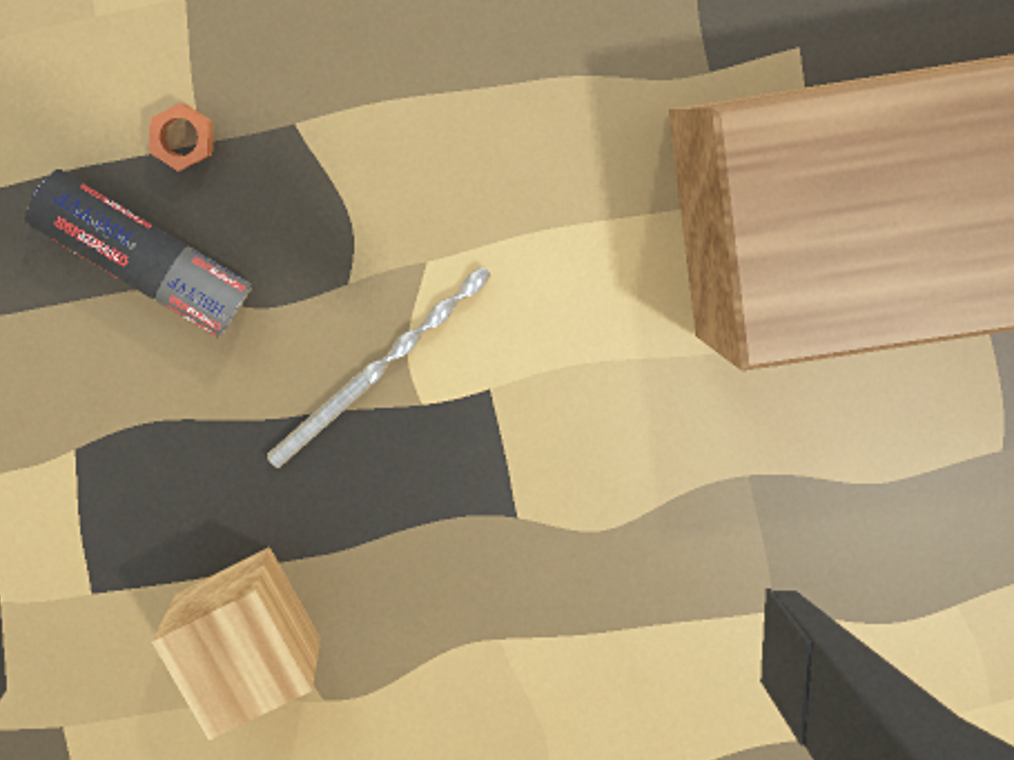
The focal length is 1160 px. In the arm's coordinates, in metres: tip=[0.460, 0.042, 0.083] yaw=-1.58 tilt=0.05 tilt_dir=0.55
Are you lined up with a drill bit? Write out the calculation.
Drill bit: pixel (373, 373)
Spot straight below the gripper: (392, 416)
Offset right in the picture ≈ -0.005 m
Offset up in the picture ≈ 0.011 m
Picture right, in the arm's axes = (cos(yaw), sin(yaw)) = (cos(-1.58), sin(-1.58)) = (-0.009, -1.000)
Picture up, in the arm's axes = (-sin(yaw), cos(yaw)) = (1.000, -0.009)
Move = offset right × picture right + offset up × picture up = -0.005 × (-0.009, -1.000) + 0.011 × (1.000, -0.009) = (0.011, 0.005) m
Goal = tip + move = (0.460, 0.042) + (0.011, 0.005) = (0.471, 0.047) m
Length of the move = √(0.011² + 0.005²) = 0.012 m
Lined up (within 0.02 m)? 0.012 < 0.02, so yes
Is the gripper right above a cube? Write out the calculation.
Cube: pixel (239, 645)
Spot straight below the gripper: (392, 416)
Offset right in the picture ≈ -0.034 m
Offset up in the picture ≈ -0.044 m
Picture right, in the arm's axes = (cos(yaw), sin(yaw)) = (cos(-1.58), sin(-1.58)) = (-0.009, -1.000)
Picture up, in the arm's axes = (-sin(yaw), cos(yaw)) = (1.000, -0.009)
Move = offset right × picture right + offset up × picture up = -0.034 × (-0.009, -1.000) + (-0.044) × (1.000, -0.009) = (-0.044, 0.034) m
Goal = tip + move = (0.460, 0.042) + (-0.044, 0.034) = (0.416, 0.076) m
Length of the move = √((-0.044)² + 0.034²) = 0.056 m
Lined up (within 0.02 m)? 0.056 ≥ 0.02, so no
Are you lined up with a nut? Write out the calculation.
Nut: pixel (161, 141)
Spot straight below the gripper: (392, 416)
Offset right in the picture ≈ -0.051 m
Offset up in the picture ≈ 0.064 m
Picture right, in the arm's axes = (cos(yaw), sin(yaw)) = (cos(-1.58), sin(-1.58)) = (-0.009, -1.000)
Picture up, in the arm's axes = (-sin(yaw), cos(yaw)) = (1.000, -0.009)
Move = offset right × picture right + offset up × picture up = -0.051 × (-0.009, -1.000) + 0.064 × (1.000, -0.009) = (0.064, 0.050) m
Goal = tip + move = (0.460, 0.042) + (0.064, 0.050) = (0.524, 0.092) m
Length of the move = √(0.064² + 0.050²) = 0.081 m
Lined up (within 0.02 m)? 0.081 ≥ 0.02, so no
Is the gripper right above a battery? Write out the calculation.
Battery: pixel (137, 252)
Spot straight below the gripper: (392, 416)
Offset right in the picture ≈ -0.055 m
Offset up in the picture ≈ 0.040 m
Picture right, in the arm's axes = (cos(yaw), sin(yaw)) = (cos(-1.58), sin(-1.58)) = (-0.009, -1.000)
Picture up, in the arm's axes = (-sin(yaw), cos(yaw)) = (1.000, -0.009)
Move = offset right × picture right + offset up × picture up = -0.055 × (-0.009, -1.000) + 0.040 × (1.000, -0.009) = (0.040, 0.055) m
Goal = tip + move = (0.460, 0.042) + (0.040, 0.055) = (0.500, 0.097) m
Length of the move = √(0.040² + 0.055²) = 0.068 m
Lined up (within 0.02 m)? 0.068 ≥ 0.02, so no
